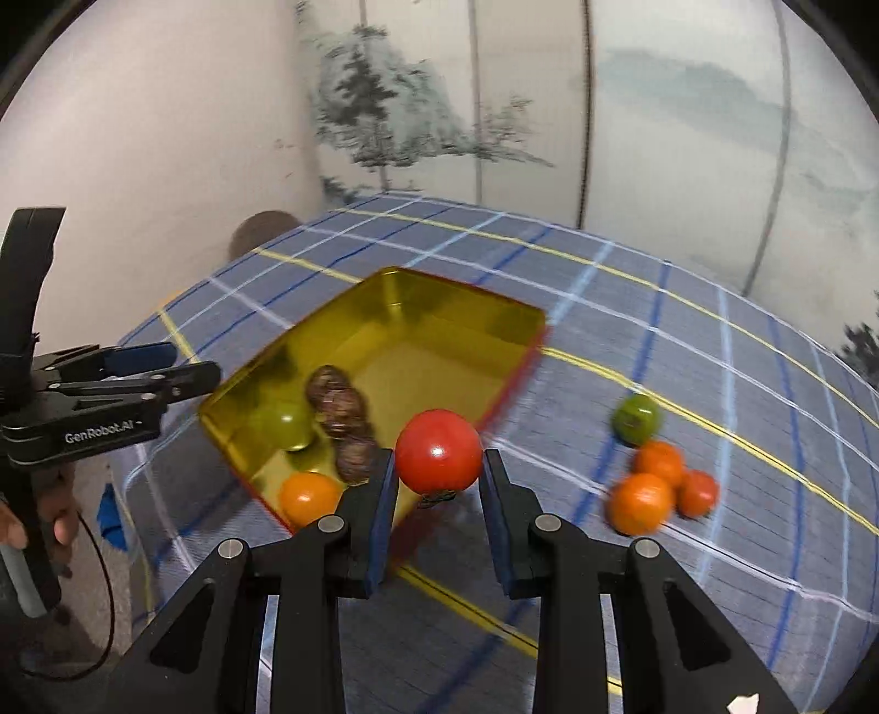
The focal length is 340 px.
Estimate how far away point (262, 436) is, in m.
0.244
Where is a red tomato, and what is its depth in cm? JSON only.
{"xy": [438, 452], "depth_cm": 10.4}
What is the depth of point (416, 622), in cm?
14.7
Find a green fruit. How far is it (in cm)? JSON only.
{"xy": [636, 420], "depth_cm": 20.2}
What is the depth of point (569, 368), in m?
0.280
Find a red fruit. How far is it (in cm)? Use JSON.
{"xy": [697, 497], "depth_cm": 15.8}
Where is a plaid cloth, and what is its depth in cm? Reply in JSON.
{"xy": [413, 648], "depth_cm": 13.6}
